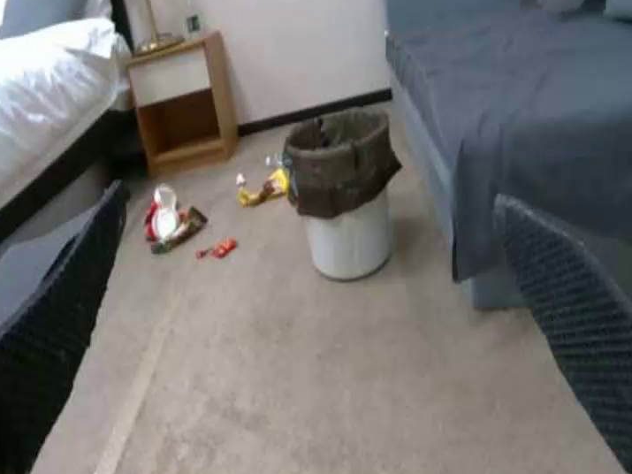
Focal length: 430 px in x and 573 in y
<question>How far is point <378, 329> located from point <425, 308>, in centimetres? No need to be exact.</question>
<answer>11 centimetres</answer>
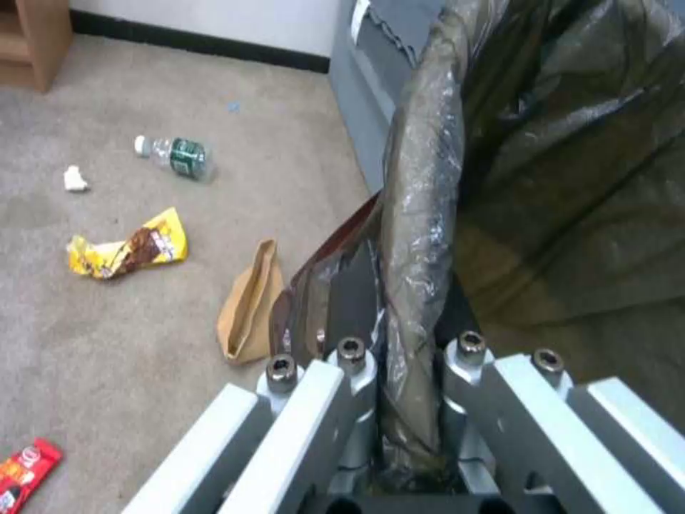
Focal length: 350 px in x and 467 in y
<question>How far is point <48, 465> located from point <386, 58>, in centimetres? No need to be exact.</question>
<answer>79 centimetres</answer>
